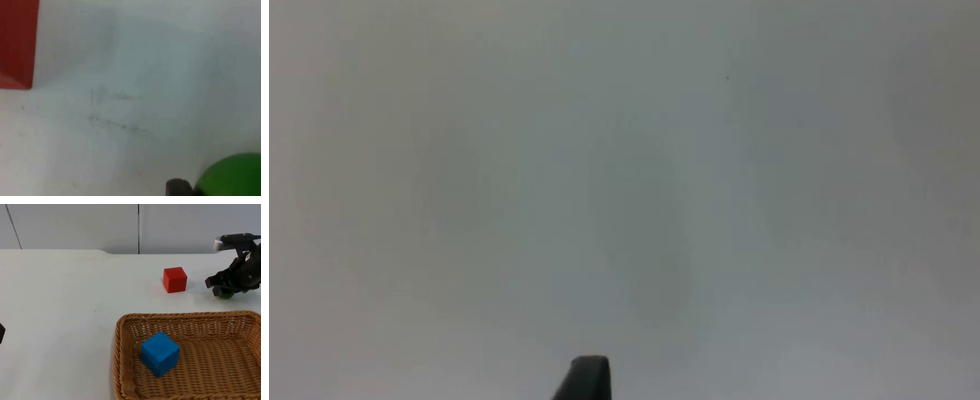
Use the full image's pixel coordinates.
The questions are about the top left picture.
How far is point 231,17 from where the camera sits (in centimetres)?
15.4

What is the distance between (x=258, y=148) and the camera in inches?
5.55

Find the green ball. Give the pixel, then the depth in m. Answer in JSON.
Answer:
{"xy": [251, 195], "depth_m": 0.094}

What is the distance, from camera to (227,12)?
0.154m

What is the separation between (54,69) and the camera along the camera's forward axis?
0.489 ft

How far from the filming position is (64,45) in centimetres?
15.1

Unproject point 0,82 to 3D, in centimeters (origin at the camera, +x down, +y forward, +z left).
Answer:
(-0.6, 13.4, 5.1)

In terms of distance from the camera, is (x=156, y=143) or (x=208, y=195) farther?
(x=156, y=143)

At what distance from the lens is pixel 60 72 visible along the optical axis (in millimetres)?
149

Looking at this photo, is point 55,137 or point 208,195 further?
point 55,137

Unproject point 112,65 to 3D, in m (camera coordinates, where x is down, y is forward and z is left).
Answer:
(-0.014, 0.149, 0.008)

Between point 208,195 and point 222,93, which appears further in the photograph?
point 222,93

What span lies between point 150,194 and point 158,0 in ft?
0.278

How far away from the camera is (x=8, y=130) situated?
5.64 inches

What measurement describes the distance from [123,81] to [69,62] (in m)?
0.025

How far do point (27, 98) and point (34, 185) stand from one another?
0.037 m

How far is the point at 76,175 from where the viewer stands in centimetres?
13.9
